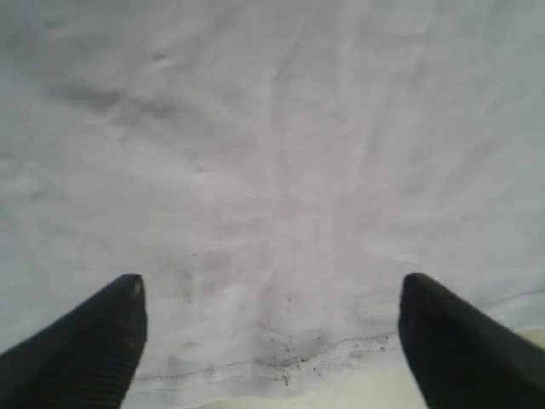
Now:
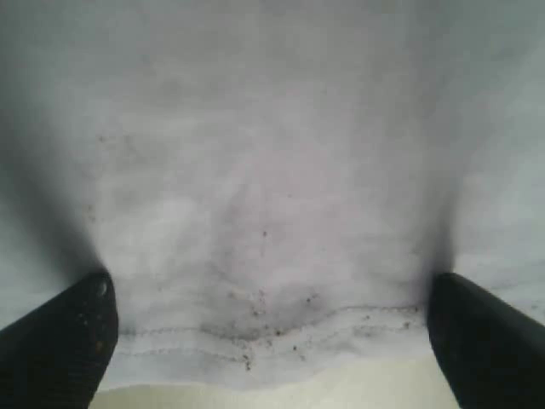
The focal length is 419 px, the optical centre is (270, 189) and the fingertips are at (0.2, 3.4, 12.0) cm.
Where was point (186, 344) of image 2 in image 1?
[246, 372]
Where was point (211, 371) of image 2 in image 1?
[263, 388]
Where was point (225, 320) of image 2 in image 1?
[270, 355]
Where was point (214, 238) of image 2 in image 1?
[259, 305]
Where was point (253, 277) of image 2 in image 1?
[284, 327]
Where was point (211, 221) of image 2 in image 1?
[257, 295]
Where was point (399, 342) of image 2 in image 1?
[378, 359]
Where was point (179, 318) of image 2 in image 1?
[241, 356]
